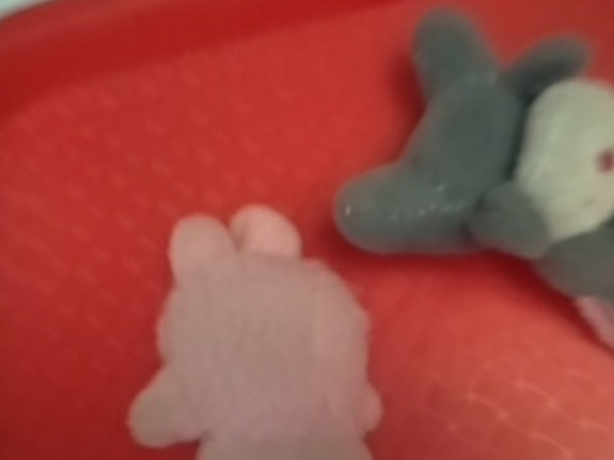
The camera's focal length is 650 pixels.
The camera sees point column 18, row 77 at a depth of 0.175 metres.
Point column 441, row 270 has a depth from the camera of 0.149 metres.
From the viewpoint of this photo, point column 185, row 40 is 0.174 metres away.
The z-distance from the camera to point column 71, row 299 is 0.160 metres.
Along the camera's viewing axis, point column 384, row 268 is 0.151 metres out.
